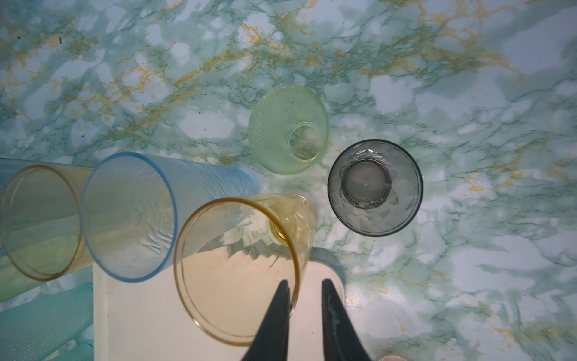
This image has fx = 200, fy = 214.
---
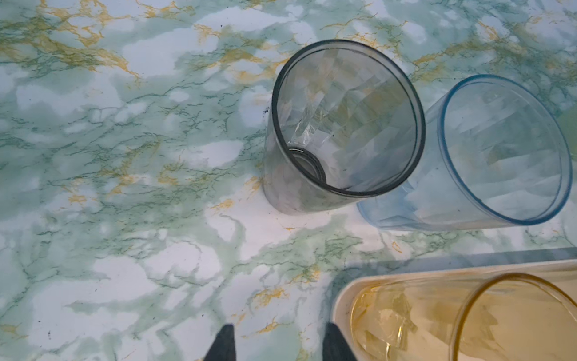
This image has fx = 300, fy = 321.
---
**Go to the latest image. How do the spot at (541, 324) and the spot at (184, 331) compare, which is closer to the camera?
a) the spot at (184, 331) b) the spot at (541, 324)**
b

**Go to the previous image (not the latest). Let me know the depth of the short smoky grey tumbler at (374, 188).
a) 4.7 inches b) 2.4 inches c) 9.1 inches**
c

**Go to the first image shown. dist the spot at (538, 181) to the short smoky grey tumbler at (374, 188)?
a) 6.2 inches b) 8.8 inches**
a

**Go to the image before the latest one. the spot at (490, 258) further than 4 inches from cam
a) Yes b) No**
a

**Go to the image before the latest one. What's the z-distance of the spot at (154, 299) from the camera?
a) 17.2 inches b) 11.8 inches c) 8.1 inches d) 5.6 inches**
b

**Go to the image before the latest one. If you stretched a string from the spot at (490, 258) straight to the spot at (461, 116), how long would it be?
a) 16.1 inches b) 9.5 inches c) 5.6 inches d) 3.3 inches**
c

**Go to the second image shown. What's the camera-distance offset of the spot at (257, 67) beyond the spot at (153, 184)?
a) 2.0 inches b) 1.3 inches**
a

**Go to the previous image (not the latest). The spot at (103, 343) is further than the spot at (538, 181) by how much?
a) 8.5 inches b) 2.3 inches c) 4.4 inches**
c

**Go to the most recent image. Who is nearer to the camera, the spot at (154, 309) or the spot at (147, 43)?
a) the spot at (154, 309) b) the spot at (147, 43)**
a

